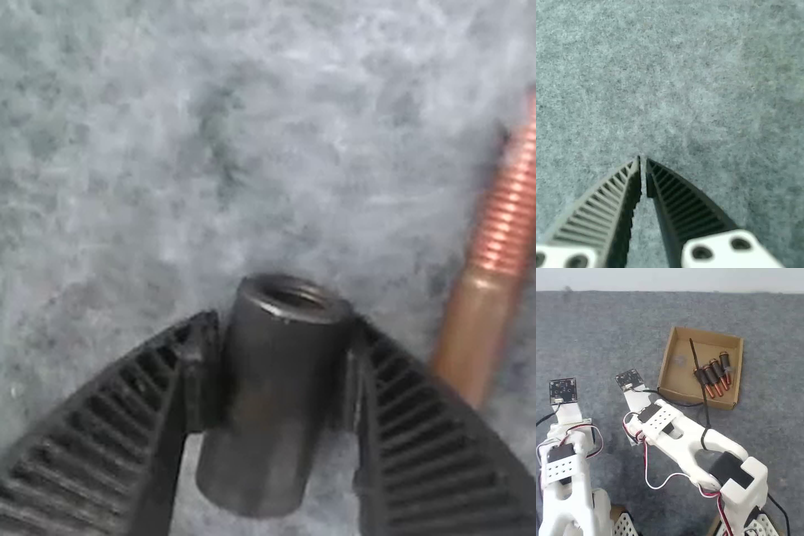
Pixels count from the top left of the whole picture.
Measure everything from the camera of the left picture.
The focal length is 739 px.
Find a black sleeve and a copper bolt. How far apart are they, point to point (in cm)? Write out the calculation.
Black sleeve: pixel (270, 402), depth ≈ 11.3 cm
Copper bolt: pixel (503, 245), depth ≈ 11.1 cm
Gap in the image plane ≈ 4.2 cm
Depth gap = 11.3 - 11.1 = 0.2 cm
Distance = √(gap in the image plane² + depth gap²) = √(4.2² + 0.2²) = 4.2 cm
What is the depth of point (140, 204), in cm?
12.1
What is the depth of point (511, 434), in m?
0.123
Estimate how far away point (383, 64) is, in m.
0.114
